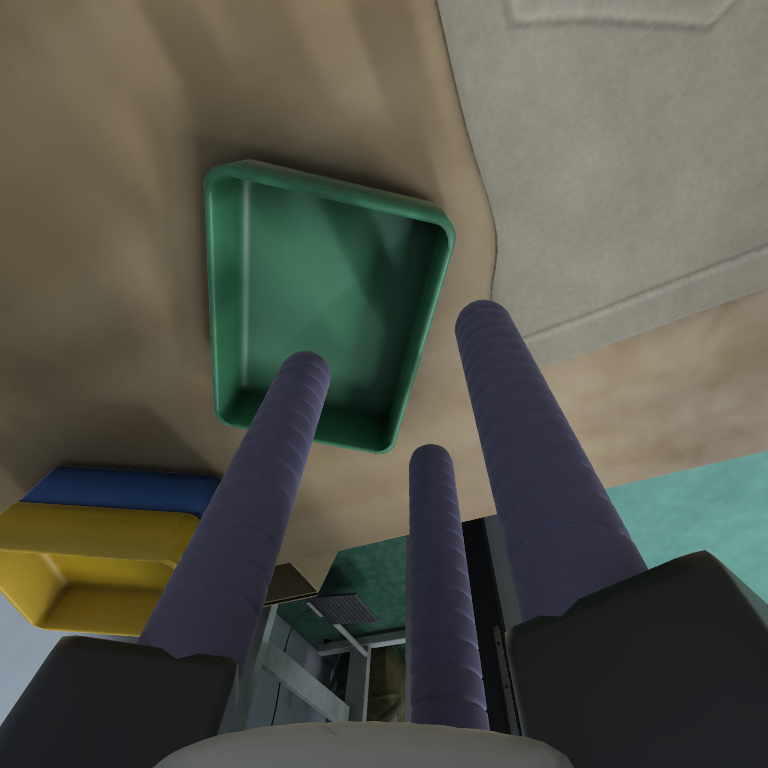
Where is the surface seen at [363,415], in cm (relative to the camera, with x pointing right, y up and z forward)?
(-1.1, -1.7, 20.6)

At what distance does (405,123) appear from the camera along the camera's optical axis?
0.14 meters

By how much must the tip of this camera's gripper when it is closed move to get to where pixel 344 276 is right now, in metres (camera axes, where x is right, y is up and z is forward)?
(-0.025, 0.046, 0.028)

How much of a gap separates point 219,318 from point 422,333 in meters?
0.08

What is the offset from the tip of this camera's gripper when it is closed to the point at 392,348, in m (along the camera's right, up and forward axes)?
(-0.004, 0.016, 0.046)

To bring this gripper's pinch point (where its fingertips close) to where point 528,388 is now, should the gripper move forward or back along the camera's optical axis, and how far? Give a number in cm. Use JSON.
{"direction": "back", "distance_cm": 6.5}

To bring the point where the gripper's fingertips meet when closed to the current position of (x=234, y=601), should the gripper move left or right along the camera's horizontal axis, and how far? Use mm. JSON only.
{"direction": "left", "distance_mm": 32}

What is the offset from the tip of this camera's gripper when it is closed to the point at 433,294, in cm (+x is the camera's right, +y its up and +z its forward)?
(1.1, 3.2, 0.3)

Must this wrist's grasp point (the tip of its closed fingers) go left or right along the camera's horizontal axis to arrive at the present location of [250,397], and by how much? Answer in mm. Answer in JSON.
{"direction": "left", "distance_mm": 76}

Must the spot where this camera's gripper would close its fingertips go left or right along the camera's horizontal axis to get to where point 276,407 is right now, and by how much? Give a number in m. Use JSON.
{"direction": "left", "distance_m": 0.036}

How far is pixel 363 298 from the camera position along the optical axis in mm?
174

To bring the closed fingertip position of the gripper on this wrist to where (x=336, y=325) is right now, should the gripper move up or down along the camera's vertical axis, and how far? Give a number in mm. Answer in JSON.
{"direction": "up", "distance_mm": 26}

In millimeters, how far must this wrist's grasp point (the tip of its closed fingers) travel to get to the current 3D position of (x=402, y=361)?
49

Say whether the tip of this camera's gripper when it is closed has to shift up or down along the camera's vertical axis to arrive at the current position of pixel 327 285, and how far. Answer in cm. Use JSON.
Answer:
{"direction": "up", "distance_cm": 4.2}

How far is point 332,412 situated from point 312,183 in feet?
0.36

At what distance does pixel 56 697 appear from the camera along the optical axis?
0.05 m

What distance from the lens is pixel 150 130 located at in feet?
0.48

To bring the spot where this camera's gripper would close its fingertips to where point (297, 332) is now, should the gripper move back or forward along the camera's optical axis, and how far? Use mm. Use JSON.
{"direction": "forward", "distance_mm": 44}

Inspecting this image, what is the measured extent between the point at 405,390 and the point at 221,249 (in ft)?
0.29

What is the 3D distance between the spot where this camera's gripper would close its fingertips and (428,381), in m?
0.06
